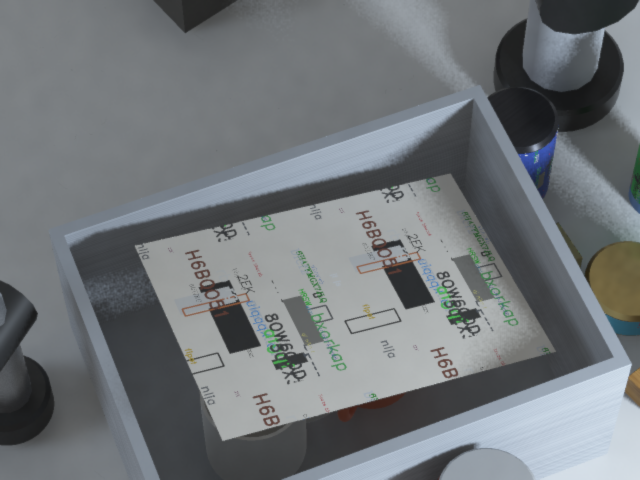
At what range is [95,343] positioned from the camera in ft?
5.38

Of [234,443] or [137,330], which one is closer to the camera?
[234,443]

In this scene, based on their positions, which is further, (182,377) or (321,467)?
(182,377)

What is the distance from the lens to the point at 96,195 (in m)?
1.92

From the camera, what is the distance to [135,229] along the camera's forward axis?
5.670 ft

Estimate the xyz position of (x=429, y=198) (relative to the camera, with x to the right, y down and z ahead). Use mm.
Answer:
(96, -37, 1765)

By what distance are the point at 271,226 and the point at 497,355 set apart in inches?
8.89

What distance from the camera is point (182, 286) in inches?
65.59

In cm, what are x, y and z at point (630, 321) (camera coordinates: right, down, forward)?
(28.0, 7.3, 180.5)

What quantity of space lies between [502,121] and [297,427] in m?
0.35

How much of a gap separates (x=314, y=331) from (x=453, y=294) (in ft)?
0.42

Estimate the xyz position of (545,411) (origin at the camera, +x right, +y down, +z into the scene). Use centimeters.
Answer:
(18.4, 14.0, 163.9)

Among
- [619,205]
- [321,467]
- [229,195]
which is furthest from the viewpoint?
[619,205]

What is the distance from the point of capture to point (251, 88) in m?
1.98

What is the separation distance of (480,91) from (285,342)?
0.991 feet

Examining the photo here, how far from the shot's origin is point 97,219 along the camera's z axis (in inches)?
66.98

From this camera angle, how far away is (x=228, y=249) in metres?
1.70

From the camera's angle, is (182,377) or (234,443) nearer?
(234,443)

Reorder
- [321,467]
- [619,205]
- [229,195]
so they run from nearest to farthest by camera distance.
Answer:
[321,467] → [229,195] → [619,205]

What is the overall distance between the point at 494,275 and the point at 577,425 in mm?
145

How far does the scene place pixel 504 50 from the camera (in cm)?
195.9

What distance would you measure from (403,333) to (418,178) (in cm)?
22.7

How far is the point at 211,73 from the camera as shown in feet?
6.53
